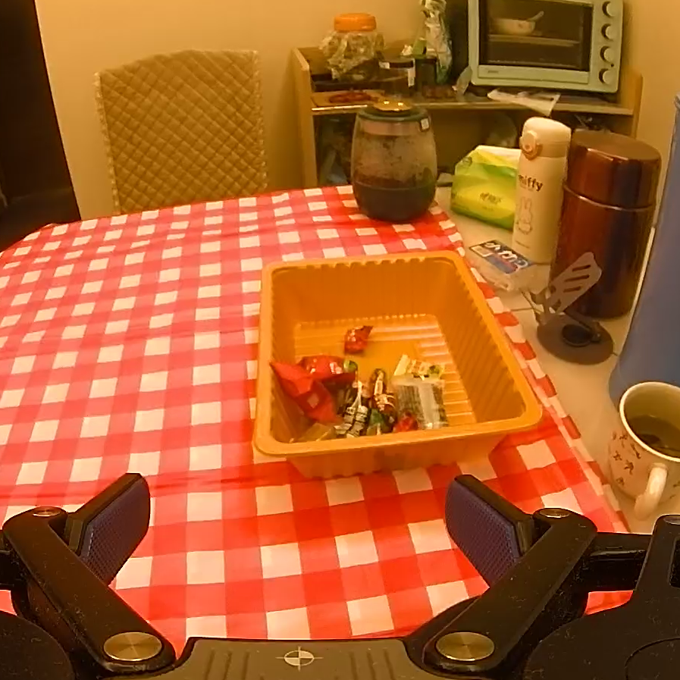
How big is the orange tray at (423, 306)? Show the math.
Actual size ≈ 21.4 cm
Opposite edges: (259, 373), (512, 353)
Apparent size = √((512 − 259)² + (373 − 353)²) = 254 px
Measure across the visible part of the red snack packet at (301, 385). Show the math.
Actual size ≈ 6.8 cm
Opposite edges: (281, 362), (335, 422)
Apparent size = √((335 − 281)² + (422 − 362)²) = 81 px
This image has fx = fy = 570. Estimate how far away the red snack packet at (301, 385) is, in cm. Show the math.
Depth = focal length × actual size / apparent size = 570 × 6.8 / 81 = 47.9 cm
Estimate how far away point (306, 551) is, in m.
0.40
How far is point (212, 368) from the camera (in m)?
0.57
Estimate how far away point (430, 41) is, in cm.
133.8
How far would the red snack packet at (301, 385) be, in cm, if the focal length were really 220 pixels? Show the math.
Depth = focal length × actual size / apparent size = 220 × 6.8 / 81 = 18.5 cm
